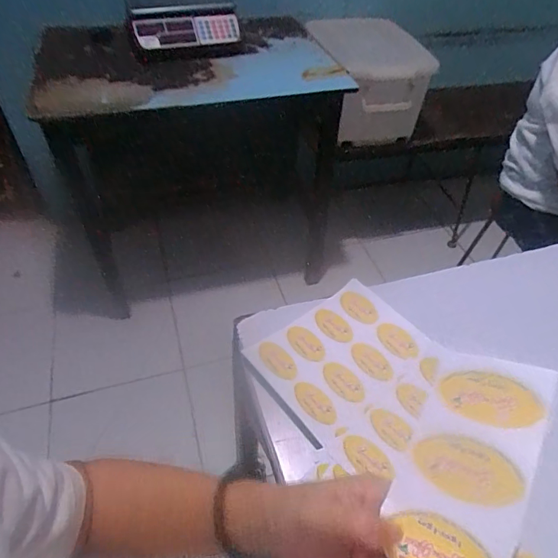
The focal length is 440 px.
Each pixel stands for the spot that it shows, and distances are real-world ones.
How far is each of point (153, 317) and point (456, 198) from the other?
1327mm

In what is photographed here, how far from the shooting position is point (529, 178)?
40.06 inches

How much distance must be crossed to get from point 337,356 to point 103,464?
1.006 ft

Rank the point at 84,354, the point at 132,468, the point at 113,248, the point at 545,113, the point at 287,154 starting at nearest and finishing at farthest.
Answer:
the point at 132,468 → the point at 545,113 → the point at 287,154 → the point at 84,354 → the point at 113,248

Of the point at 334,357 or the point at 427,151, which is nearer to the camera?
the point at 334,357

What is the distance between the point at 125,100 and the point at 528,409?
108.8 cm

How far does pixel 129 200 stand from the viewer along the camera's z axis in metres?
1.575

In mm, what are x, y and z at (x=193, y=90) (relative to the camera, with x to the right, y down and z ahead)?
(-213, -470, 1108)

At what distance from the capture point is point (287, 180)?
1.498 m

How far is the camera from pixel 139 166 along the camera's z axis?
142.8 centimetres

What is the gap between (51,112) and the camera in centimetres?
122.6

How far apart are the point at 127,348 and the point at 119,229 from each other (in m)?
0.462

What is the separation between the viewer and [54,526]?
29.9cm

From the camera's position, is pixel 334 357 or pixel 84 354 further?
pixel 84 354

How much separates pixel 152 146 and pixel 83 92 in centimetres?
25.5

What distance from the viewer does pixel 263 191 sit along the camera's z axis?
152.9 centimetres

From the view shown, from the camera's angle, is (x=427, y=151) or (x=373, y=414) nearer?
(x=373, y=414)

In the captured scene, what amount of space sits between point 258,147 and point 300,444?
1.015 m

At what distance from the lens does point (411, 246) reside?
2022 mm

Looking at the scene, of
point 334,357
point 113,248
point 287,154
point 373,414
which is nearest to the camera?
point 373,414

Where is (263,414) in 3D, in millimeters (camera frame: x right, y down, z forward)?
(-18, 162, 532)

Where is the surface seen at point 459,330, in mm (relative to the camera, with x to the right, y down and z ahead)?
(251, 72, 618)

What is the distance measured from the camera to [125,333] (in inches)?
63.19
